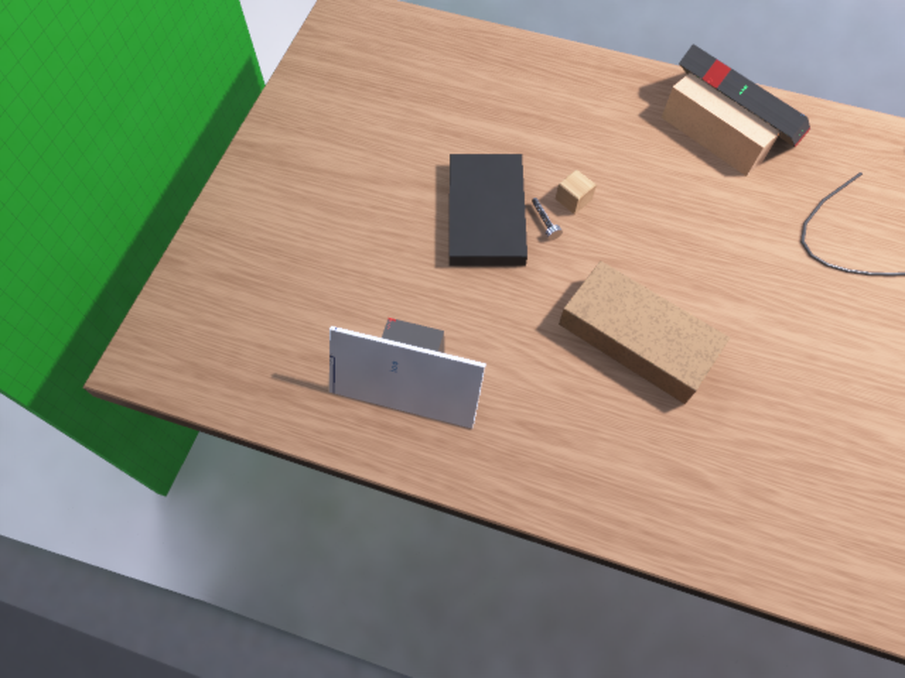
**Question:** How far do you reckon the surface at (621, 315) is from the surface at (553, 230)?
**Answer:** About 5 inches

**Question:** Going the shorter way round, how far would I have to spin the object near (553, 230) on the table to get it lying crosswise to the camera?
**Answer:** About 67°

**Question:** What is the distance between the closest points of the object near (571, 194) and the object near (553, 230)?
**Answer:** About 1 inch

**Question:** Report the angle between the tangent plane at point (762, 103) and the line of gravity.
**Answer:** About 47°

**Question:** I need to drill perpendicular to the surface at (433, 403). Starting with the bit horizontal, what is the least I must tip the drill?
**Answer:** About 26°

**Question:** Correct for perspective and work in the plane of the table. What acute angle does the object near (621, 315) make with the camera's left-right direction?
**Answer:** About 37°

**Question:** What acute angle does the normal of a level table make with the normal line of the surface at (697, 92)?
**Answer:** About 1°

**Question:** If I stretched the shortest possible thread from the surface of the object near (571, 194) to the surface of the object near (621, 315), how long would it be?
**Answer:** About 4 inches

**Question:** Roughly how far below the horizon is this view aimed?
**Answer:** About 64°

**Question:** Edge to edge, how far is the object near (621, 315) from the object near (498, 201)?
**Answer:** About 3 inches

